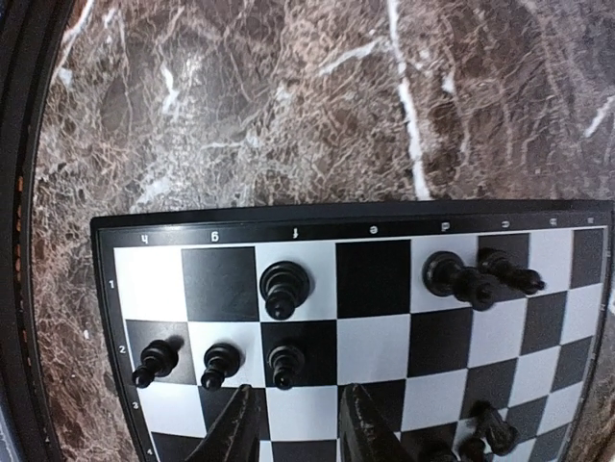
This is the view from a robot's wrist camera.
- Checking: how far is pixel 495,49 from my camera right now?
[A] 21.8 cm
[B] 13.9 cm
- [B] 13.9 cm
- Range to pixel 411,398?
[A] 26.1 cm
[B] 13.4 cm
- [B] 13.4 cm
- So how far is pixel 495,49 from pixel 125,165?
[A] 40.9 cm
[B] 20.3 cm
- [B] 20.3 cm
